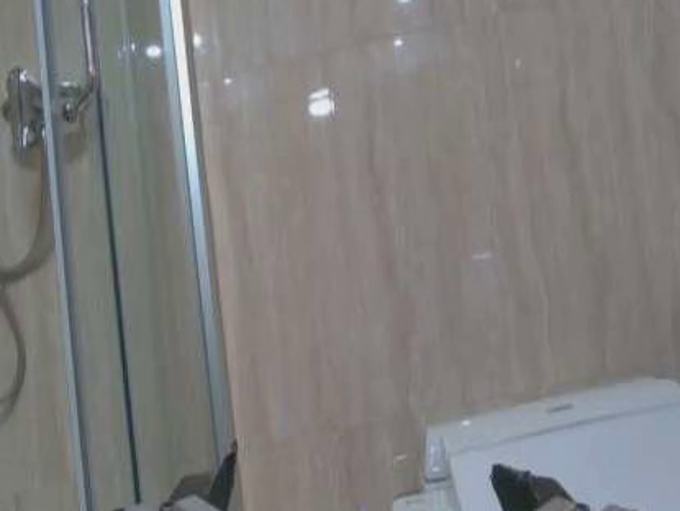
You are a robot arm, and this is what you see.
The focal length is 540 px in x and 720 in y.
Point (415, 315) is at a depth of 110 centimeters.
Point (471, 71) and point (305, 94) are 36 centimeters apart.
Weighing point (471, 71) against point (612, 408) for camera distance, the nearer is point (612, 408).
